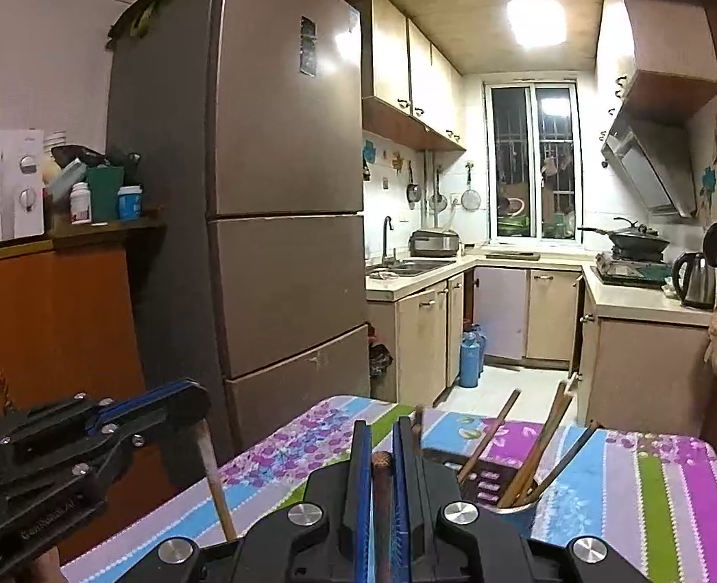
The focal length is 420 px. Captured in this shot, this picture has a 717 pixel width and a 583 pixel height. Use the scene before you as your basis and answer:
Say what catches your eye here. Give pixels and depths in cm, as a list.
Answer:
- flowered tablecloth (676,498): 41.0 cm
- blue utensil holder (508,505): 29.7 cm

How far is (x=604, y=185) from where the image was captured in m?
2.83

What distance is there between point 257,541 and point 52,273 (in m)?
0.93

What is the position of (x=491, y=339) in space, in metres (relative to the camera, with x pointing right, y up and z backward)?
(0.987, -0.347, -3.014)

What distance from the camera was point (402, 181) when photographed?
3111mm

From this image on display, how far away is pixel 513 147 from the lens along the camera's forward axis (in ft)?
10.54

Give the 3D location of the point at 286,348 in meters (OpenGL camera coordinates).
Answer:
(-0.177, -0.140, -1.026)

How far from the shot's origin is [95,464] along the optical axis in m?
0.13

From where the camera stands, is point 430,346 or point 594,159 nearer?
point 430,346

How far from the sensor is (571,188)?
3.06 meters

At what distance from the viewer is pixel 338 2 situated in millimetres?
1071

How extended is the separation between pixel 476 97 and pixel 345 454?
130.75 inches

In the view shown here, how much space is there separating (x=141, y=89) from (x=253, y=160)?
470mm

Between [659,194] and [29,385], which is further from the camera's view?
[659,194]

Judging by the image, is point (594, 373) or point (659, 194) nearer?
point (594, 373)

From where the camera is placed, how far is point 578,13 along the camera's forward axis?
1808 mm

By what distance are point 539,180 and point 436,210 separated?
3.011 ft

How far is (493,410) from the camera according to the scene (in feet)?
7.54
